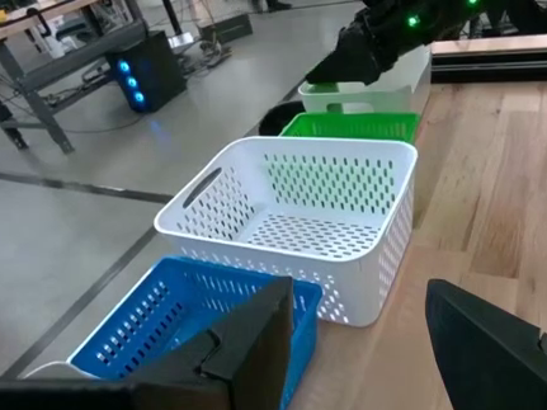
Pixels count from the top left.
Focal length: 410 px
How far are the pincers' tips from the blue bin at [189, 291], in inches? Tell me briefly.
Roughly 11.1in.
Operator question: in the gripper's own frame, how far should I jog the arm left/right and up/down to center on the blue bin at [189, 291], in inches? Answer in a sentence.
Shift 5.1in left and 4.5in down.
